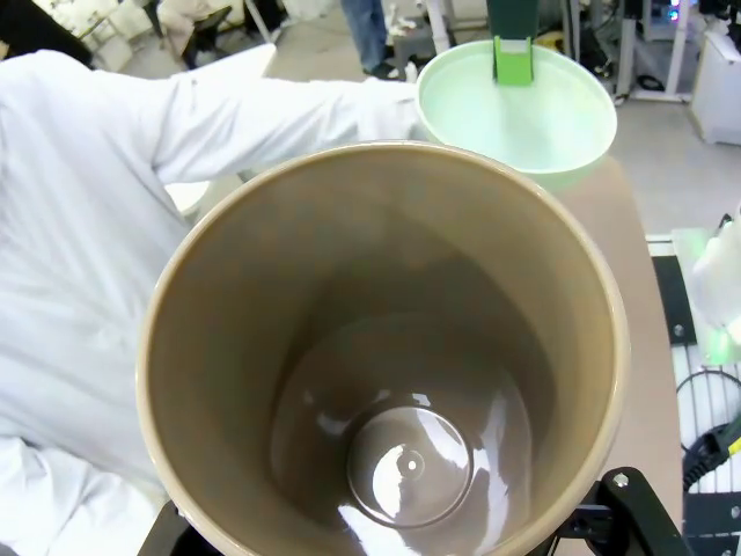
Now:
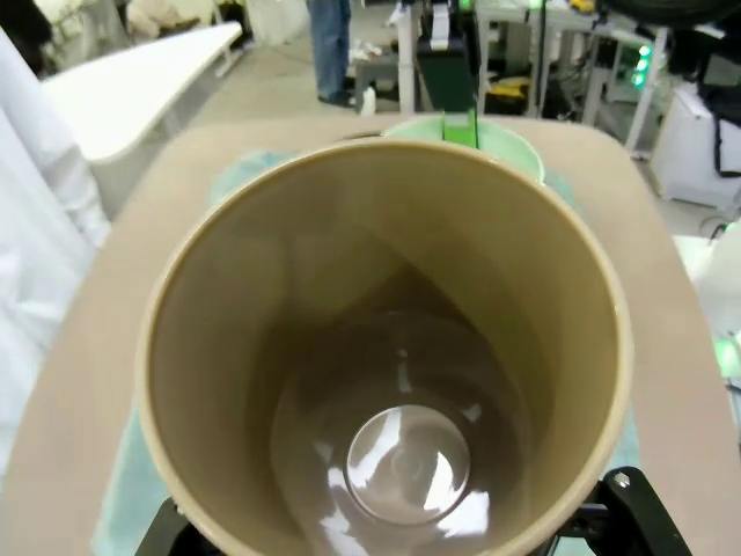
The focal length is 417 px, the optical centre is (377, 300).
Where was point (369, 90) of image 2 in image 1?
[410, 65]
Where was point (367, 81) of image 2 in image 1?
[406, 56]
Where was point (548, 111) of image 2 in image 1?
[585, 64]
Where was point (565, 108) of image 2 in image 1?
[601, 60]
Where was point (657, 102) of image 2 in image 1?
[694, 37]
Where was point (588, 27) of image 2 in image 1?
out of view
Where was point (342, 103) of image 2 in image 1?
[386, 73]
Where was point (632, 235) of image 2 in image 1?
[611, 259]
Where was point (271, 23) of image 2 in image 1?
[303, 0]
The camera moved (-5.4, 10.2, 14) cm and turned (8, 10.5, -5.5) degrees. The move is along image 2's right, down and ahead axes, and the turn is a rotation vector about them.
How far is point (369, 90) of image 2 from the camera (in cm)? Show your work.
In image 1: (410, 65)
Lens distortion: too large to triangulate
Estimated depth ≈ 172.2 cm
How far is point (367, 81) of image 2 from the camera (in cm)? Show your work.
In image 1: (406, 56)
Lens distortion: too large to triangulate
Estimated depth ≈ 168.4 cm
